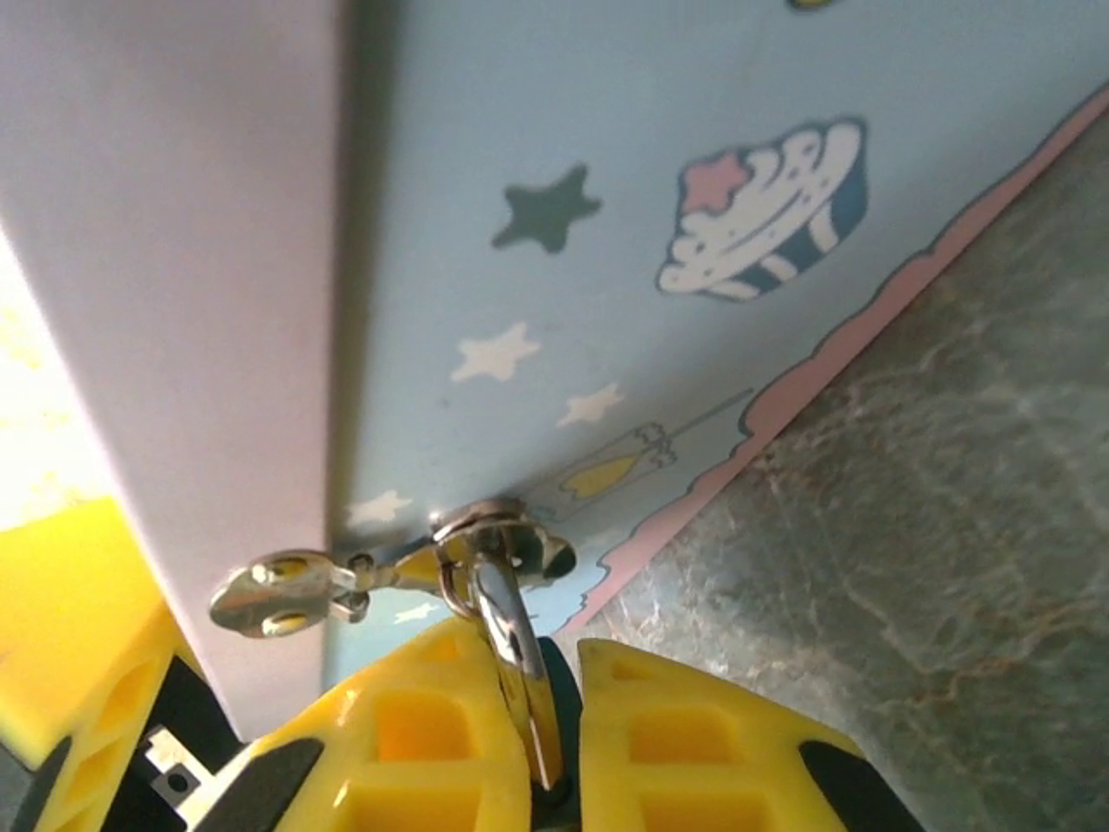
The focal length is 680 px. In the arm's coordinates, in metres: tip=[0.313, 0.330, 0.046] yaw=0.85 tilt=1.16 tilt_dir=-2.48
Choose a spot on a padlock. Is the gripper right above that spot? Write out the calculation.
Padlock: pixel (506, 617)
Spot straight below the gripper: (737, 615)
Offset right in the image ≈ 0.011 m, ignoring height (the point only appears left of the landing spot because of the viewpoint)
Offset up in the image ≈ 0.018 m
Image right, in the arm's axes = (cos(yaw), sin(yaw)) = (cos(0.85), sin(0.85)) = (0.660, 0.751)
Image up, in the arm's axes = (-sin(yaw), cos(yaw)) = (-0.751, 0.660)
Move = offset right × image right + offset up × image up = 0.011 × (0.660, 0.751) + 0.018 × (-0.751, 0.660) = (-0.006, 0.020) m
New position = tip + move = (0.313, 0.330) + (-0.006, 0.020) = (0.307, 0.350) m
Distance to move = √((-0.006)² + 0.020²) = 0.021 m
Lined up (within 0.02 m)? 0.021 ≥ 0.02, so no
